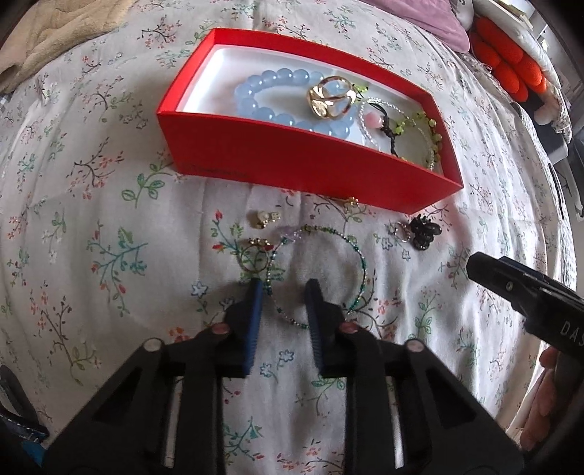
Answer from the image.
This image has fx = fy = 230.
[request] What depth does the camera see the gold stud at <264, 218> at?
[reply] approximately 0.135 meters
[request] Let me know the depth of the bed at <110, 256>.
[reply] approximately 0.105 meters
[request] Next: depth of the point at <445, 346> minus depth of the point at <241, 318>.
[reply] approximately 0.045 meters
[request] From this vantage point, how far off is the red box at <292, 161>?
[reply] approximately 0.114 meters
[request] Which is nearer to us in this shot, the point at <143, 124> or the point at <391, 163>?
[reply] the point at <391, 163>
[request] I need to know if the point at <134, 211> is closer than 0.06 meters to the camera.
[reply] no
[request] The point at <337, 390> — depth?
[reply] approximately 0.113 meters
